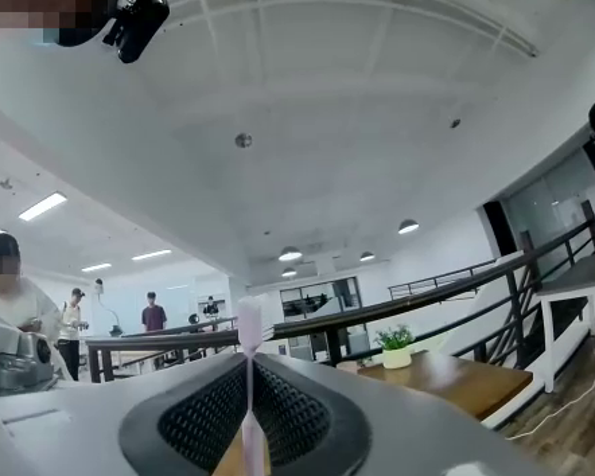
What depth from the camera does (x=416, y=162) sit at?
431.0 cm

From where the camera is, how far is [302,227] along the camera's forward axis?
19.962 feet

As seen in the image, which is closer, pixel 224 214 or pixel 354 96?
pixel 354 96

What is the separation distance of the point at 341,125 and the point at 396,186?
2728mm

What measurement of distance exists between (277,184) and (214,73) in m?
2.453

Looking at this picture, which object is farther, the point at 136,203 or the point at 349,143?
the point at 349,143

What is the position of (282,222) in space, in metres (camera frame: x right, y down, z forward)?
(-0.411, -0.423, 5.545)

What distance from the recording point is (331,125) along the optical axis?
9.900ft

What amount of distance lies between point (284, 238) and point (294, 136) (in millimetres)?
3804

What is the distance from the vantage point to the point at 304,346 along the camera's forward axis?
24.701ft

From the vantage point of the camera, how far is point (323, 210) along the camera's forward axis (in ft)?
17.863

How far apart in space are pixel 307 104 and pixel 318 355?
8047 mm

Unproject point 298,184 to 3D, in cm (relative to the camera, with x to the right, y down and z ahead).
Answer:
(3.3, -111.5, 425.9)

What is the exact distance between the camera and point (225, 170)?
129.09 inches

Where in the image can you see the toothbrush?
(252, 440)

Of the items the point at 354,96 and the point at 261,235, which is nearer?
the point at 354,96

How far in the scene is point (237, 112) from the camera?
2.364 metres

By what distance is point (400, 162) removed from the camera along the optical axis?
4.218m
